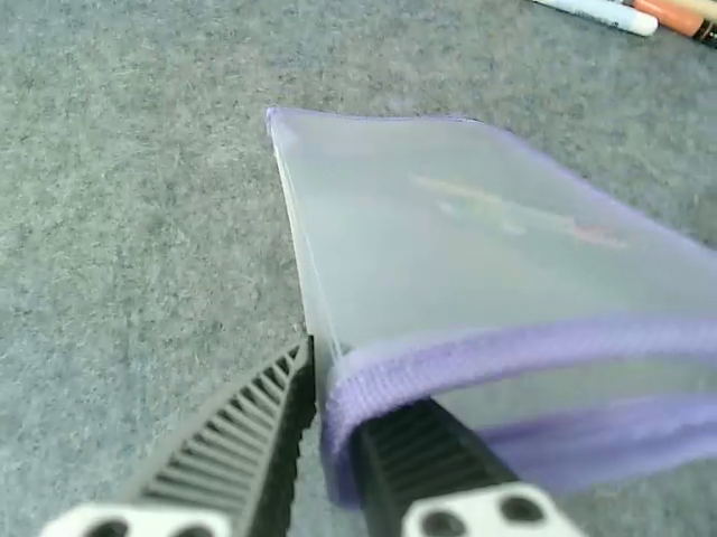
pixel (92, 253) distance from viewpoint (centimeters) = 23.0
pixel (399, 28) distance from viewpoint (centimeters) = 25.5
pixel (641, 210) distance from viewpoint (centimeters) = 24.8
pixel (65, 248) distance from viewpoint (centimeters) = 23.0
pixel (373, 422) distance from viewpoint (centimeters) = 9.9
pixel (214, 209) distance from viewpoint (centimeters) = 23.6
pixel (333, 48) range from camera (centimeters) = 25.2
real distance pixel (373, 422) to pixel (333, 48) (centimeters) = 20.5
